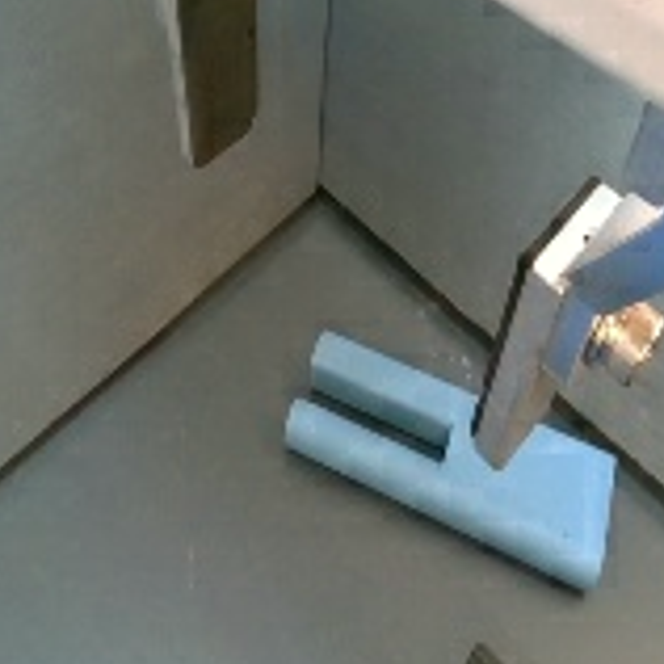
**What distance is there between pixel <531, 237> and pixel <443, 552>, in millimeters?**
134mm

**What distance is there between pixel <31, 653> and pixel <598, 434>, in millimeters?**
281mm

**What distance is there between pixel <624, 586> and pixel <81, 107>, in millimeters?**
315mm

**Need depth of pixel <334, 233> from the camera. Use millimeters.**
407mm

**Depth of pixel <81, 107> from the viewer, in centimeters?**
33.4cm

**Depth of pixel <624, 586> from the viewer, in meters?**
0.301m

